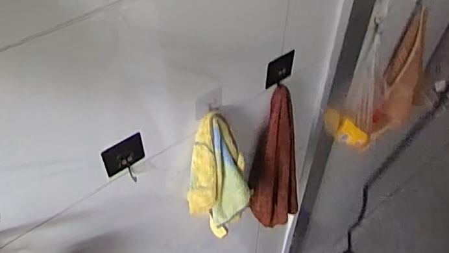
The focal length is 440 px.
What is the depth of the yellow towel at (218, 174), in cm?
85.6
